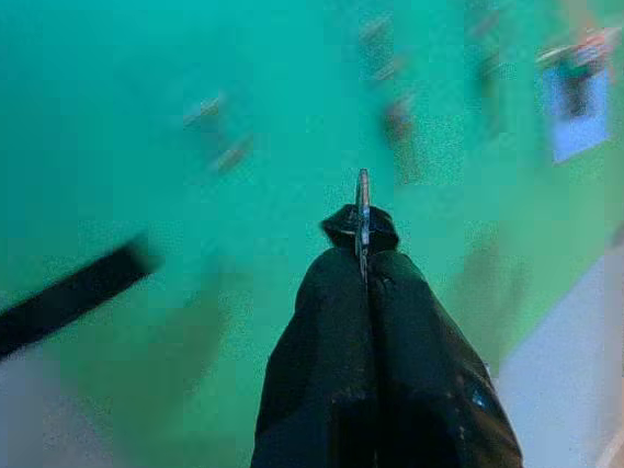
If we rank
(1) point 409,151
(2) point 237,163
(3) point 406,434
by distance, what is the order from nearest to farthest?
1. (3) point 406,434
2. (2) point 237,163
3. (1) point 409,151

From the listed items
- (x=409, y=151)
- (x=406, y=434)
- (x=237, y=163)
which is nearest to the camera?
(x=406, y=434)

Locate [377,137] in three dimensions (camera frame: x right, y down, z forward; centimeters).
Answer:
(3.2, -4.6, 21.4)

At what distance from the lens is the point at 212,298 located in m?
0.188

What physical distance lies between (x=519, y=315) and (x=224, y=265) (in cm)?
29.0

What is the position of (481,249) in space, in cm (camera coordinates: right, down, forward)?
(11.8, 1.1, 30.5)

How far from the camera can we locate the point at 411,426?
60 mm

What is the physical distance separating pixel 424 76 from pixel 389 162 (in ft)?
0.154

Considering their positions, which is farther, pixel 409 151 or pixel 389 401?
pixel 409 151

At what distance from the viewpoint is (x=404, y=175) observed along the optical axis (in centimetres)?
23.3

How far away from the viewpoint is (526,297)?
37.5 cm

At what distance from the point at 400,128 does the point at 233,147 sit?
0.091 meters

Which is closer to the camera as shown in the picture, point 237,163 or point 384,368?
point 384,368

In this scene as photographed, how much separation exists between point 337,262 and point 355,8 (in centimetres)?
14.3

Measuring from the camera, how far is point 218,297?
0.621 ft

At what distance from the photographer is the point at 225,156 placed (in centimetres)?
17.1

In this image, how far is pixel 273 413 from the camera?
0.061 meters

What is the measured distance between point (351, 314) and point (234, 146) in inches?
4.63

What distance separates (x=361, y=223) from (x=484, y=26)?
7.70 inches

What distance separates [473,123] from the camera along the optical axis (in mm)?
256

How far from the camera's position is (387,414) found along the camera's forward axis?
6.3 cm

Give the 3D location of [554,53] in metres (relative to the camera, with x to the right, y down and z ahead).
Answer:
(0.158, -0.118, 0.286)
